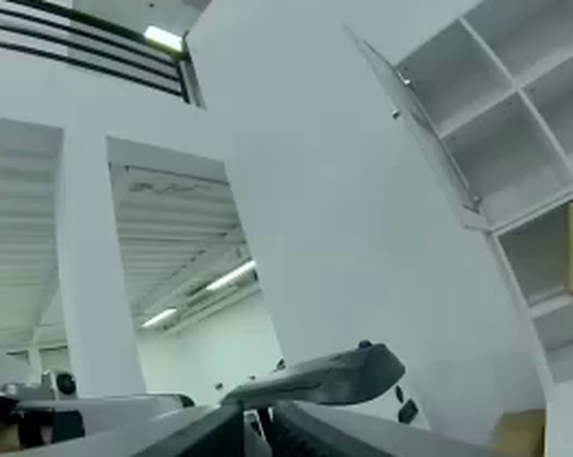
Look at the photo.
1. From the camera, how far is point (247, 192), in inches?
Approximately 78.6in.
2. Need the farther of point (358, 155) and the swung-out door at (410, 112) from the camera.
That would be point (358, 155).
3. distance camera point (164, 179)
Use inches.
99.5in from the camera.
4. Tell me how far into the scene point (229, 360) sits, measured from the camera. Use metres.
The camera is 4.857m from point (229, 360).
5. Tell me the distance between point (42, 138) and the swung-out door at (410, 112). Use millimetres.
Somewhere around 1636mm.
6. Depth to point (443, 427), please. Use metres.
Depth: 1.149m.
